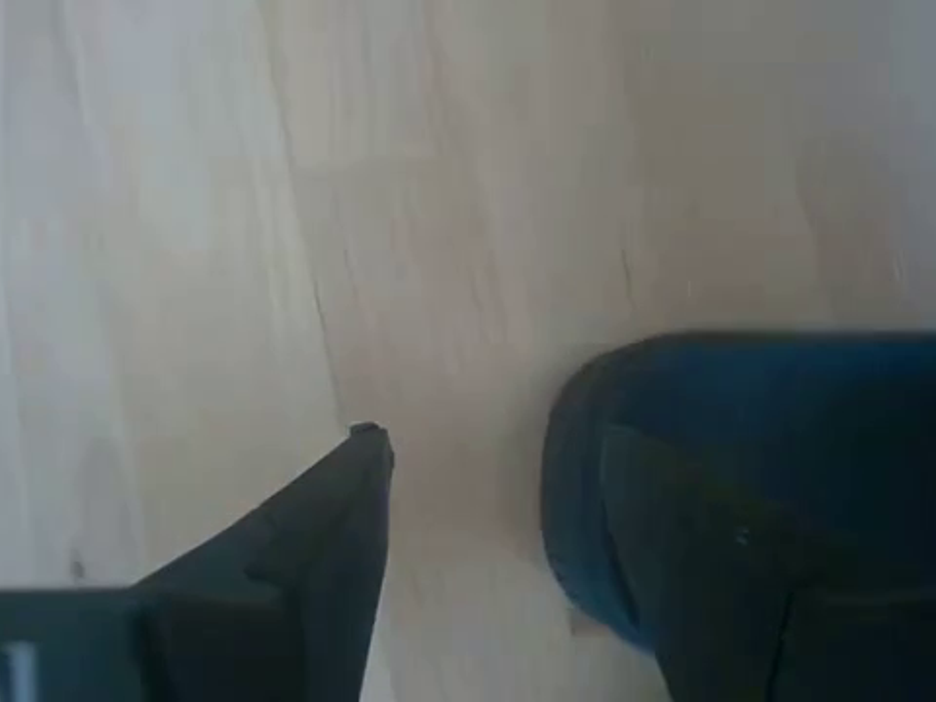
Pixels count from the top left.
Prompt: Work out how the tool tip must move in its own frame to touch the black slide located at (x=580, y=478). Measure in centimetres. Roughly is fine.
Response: 2 to the right; 3 down; 4 forward

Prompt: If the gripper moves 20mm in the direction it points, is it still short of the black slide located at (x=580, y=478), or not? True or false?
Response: True

